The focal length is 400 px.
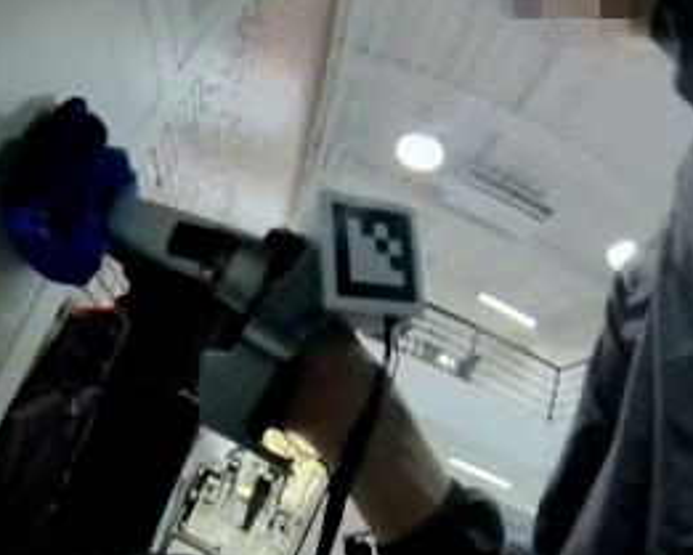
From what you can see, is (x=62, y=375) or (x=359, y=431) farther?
(x=62, y=375)

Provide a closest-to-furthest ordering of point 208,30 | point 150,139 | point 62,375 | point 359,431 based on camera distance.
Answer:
point 359,431 < point 150,139 < point 208,30 < point 62,375

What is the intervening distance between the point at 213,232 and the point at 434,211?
4944mm

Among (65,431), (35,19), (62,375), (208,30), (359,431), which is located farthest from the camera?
(62,375)

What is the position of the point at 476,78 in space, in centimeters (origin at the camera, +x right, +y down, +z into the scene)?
(132.6, -188.7, 409.5)

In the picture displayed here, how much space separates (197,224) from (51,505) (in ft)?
2.141

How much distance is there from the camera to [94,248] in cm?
17.9

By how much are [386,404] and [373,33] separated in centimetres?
446.6

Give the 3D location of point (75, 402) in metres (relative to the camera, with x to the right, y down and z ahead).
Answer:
(-0.486, 0.222, 0.595)

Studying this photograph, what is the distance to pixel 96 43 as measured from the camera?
0.191m

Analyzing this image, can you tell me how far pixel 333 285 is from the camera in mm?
208

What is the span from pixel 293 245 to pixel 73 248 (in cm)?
11.5

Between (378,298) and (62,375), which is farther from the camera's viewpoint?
(62,375)

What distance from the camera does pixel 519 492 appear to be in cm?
410.1

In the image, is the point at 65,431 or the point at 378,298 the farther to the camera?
the point at 65,431

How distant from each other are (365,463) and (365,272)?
10.5 centimetres

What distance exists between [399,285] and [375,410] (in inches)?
2.69

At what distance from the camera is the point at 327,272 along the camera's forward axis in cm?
20.8

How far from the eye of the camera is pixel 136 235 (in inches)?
7.41

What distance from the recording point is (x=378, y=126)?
459.2 centimetres

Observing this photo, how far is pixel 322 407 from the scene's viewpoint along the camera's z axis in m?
0.221

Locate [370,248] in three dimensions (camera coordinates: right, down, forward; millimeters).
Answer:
(12, -15, 225)

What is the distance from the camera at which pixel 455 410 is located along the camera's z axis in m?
4.171
